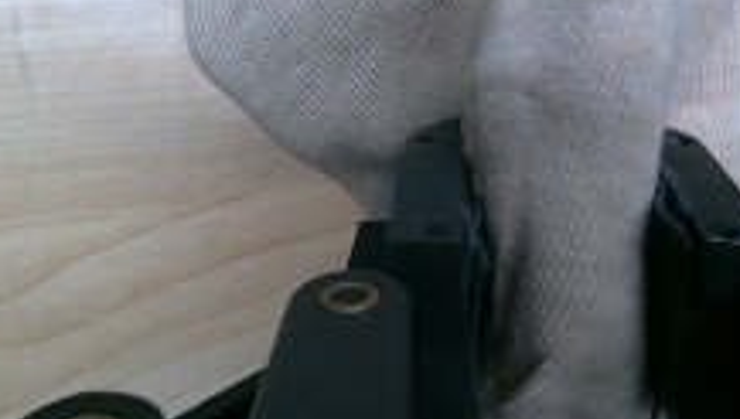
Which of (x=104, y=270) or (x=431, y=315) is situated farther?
(x=104, y=270)

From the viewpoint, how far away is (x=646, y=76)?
78mm

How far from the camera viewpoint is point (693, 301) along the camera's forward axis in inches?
2.98

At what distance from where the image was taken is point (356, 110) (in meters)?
0.105

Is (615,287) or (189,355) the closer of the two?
(615,287)

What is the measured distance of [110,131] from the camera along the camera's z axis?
0.571 feet

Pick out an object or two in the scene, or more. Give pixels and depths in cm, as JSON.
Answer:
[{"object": "bunched beige sock", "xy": [520, 107], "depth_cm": 8.3}]

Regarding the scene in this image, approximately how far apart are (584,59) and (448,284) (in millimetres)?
28

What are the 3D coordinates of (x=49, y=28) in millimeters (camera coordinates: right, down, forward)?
(-69, -40, 171)

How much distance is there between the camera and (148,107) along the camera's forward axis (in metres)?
0.174

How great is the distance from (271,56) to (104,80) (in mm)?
85

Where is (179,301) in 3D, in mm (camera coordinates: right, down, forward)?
(-43, 21, 178)

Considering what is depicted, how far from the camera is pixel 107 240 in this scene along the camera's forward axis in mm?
176

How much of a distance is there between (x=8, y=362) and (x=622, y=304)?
0.475 feet

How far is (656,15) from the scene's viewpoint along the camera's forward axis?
7.8 cm

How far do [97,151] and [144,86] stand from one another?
18 mm

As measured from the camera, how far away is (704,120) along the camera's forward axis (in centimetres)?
10.2

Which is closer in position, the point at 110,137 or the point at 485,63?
the point at 485,63
